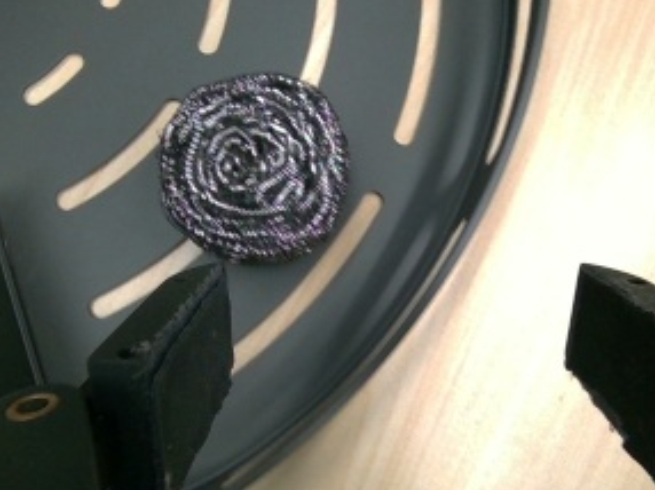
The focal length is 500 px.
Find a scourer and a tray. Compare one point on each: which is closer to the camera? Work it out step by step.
Scourer: pixel (253, 166), depth ≈ 14.3 cm
Tray: pixel (21, 58), depth ≈ 18.2 cm
Compare the depths: 14.3 < 18.2
Answer: scourer
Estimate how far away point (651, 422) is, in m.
0.08
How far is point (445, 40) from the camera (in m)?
0.19
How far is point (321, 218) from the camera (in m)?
0.15
